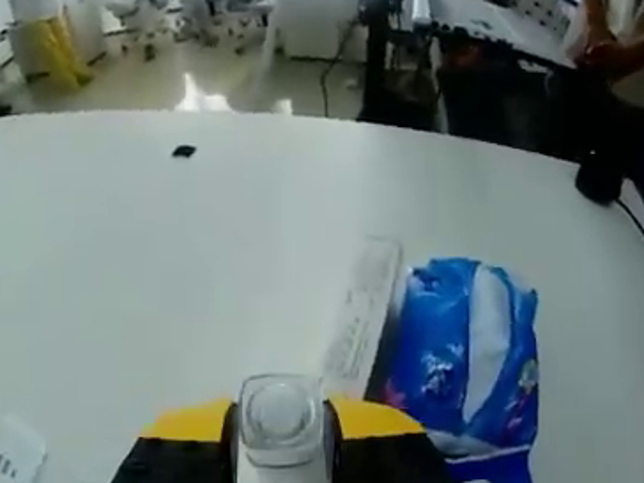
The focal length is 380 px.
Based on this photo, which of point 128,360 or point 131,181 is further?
point 131,181

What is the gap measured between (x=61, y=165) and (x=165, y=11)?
3.42 m

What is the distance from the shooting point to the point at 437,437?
173 mm

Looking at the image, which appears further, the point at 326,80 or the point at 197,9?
the point at 197,9

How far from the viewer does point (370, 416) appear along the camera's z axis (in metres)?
0.09

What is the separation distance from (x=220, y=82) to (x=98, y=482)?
2.49m

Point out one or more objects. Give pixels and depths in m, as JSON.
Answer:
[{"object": "blue pack", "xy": [469, 354], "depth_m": 0.193}]

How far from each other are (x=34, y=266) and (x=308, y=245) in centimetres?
28.0

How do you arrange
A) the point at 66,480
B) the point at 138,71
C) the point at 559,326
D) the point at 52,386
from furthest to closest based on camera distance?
the point at 138,71 > the point at 559,326 > the point at 52,386 > the point at 66,480

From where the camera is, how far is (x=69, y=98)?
2303 mm

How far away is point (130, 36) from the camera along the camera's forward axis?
294.8cm

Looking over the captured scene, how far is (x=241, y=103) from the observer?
2043 millimetres

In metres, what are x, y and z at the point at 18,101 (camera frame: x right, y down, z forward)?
(-2.729, -1.285, 2.380)

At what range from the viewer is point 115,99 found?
7.197 ft

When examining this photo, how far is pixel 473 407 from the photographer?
17.7 cm

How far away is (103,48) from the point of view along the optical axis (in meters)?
2.91

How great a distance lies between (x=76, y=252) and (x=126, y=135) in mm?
215

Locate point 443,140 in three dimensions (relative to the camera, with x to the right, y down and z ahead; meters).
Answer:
(0.153, -0.124, 0.438)
